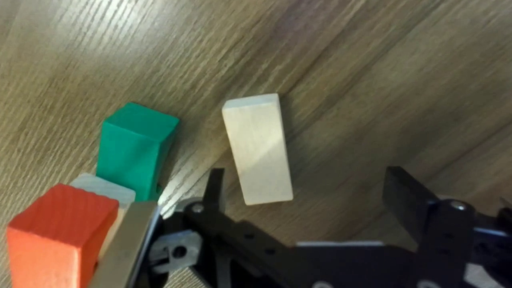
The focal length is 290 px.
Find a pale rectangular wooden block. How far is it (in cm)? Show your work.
Location: (259, 152)
Edge pixels: (249, 96), (264, 203)
Span in the image = sqrt((264 - 249)^2 + (203 - 96)^2) = 108 px
Real span ≈ 6.1 cm
Distance from the camera = focal length * real span / span in the image = 290 * 6.1 / 108 = 16.4 cm
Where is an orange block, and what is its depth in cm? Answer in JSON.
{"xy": [60, 236], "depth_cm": 11.3}
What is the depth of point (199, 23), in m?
0.142
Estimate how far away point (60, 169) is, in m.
0.186
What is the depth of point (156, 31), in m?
0.145
